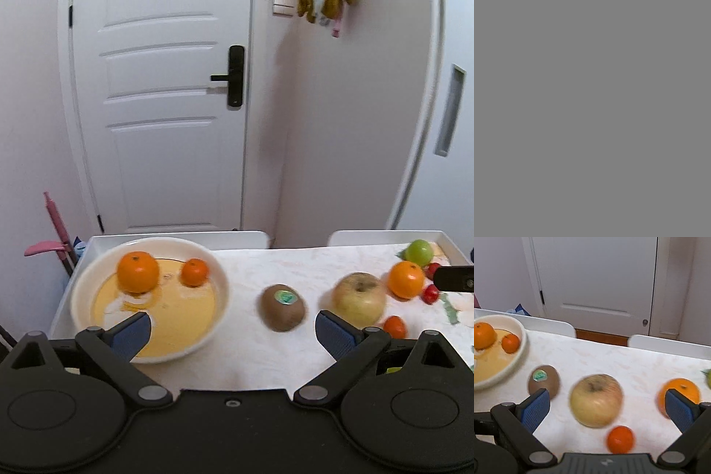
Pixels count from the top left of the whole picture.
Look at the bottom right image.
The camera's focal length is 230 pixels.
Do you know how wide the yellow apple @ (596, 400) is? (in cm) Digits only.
7.1
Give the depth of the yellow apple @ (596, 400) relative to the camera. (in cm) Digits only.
26.8
